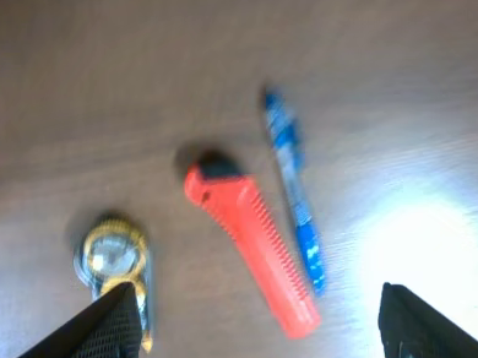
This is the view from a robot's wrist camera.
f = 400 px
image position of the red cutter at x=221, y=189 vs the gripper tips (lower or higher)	higher
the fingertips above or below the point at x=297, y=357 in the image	above
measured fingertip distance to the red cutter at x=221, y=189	15.1 centimeters
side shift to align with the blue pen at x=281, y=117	1.0 centimeters right
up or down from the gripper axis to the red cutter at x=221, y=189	down
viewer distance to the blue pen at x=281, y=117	24.5 centimeters
